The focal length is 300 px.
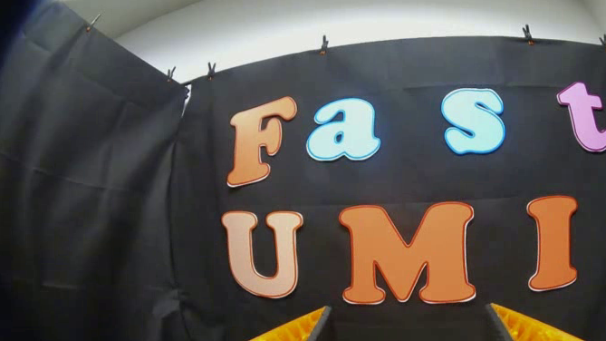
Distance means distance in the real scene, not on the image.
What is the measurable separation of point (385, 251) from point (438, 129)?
0.438 m

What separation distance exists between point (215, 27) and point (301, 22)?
0.702m

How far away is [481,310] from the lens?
0.582m

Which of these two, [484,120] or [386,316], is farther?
[484,120]

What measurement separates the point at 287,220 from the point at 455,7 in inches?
60.94

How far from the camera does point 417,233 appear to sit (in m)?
0.722

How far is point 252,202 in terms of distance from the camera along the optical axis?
969 millimetres

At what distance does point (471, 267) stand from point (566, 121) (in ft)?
2.006

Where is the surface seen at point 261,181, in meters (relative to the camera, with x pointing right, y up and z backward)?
(-0.140, -0.040, -0.980)

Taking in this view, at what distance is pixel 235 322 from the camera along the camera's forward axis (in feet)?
2.859

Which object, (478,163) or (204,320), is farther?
(204,320)

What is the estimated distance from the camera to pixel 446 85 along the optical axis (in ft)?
2.765

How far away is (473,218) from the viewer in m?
0.675

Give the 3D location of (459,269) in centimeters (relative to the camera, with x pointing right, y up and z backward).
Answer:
(38.7, -29.7, -64.3)

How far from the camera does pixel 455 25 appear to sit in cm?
123.9

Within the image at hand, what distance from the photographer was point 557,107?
664mm

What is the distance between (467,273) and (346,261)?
33.2 centimetres

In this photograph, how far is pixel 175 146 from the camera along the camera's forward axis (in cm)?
119.8

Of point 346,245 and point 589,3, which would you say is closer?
point 346,245

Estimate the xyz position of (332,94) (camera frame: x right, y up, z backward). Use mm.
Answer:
(90, 297, -996)

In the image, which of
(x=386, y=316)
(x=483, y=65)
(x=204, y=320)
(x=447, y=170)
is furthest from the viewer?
(x=204, y=320)

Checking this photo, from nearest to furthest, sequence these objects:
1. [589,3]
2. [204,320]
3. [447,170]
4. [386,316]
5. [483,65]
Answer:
[386,316], [447,170], [483,65], [204,320], [589,3]

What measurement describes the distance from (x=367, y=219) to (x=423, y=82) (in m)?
0.539
